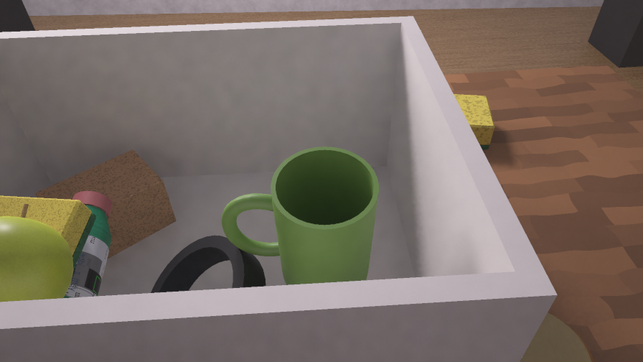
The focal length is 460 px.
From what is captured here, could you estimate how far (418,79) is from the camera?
36.2 centimetres

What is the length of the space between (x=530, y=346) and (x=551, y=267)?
11.8cm

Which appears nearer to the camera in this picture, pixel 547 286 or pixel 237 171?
pixel 547 286

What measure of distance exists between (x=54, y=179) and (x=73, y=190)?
4.49 inches

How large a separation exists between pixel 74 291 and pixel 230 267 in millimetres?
135

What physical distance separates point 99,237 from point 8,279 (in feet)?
0.384

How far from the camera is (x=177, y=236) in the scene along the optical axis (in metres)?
0.449

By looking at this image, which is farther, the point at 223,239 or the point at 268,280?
the point at 268,280

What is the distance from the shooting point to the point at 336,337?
0.212 meters

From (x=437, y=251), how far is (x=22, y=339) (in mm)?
253

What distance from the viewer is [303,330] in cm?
20.6

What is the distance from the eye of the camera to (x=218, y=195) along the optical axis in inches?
19.37

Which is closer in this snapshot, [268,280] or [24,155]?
[268,280]

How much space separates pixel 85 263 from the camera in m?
0.333

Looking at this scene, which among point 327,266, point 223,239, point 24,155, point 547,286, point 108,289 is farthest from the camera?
point 24,155

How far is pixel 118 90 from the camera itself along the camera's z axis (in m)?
0.440

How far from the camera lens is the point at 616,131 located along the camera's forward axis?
570 mm

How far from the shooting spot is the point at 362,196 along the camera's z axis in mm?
312

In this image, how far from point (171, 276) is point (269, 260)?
0.321 feet

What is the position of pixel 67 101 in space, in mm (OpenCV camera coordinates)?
(-244, -76, 444)

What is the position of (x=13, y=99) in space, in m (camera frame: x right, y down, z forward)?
(-0.294, -0.078, 0.439)

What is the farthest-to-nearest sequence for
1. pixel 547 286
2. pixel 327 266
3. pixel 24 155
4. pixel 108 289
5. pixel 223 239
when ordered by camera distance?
pixel 24 155 > pixel 108 289 > pixel 223 239 > pixel 327 266 > pixel 547 286

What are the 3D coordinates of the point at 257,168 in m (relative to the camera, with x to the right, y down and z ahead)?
(-0.072, -0.014, 0.514)
